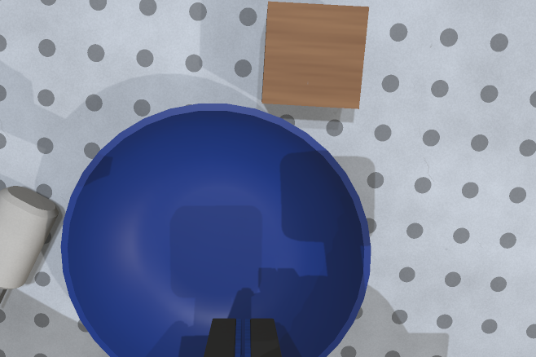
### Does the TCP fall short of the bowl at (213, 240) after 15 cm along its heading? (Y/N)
N

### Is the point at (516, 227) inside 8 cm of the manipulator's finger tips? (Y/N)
N

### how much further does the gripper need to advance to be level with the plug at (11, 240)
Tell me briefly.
Roughly 9.2 cm ahead of the tips.

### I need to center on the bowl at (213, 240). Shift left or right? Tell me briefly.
Easy: left.

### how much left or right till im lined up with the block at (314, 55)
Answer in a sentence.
I'd say 2.8 cm right.

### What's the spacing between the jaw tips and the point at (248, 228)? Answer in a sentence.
The point at (248, 228) is 10.6 cm away.

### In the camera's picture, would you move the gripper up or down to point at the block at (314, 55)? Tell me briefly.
Up, in the camera frame.

